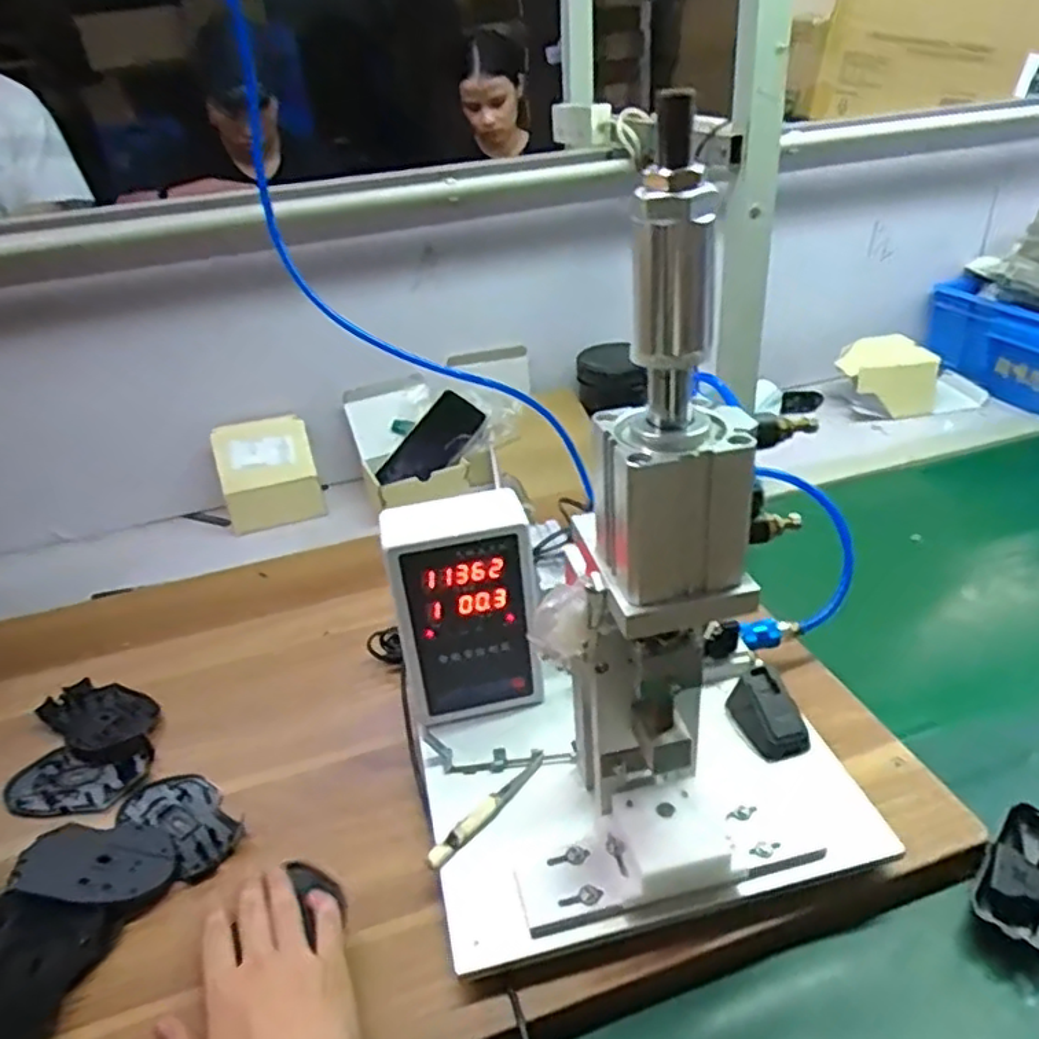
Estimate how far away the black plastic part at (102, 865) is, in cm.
55.5
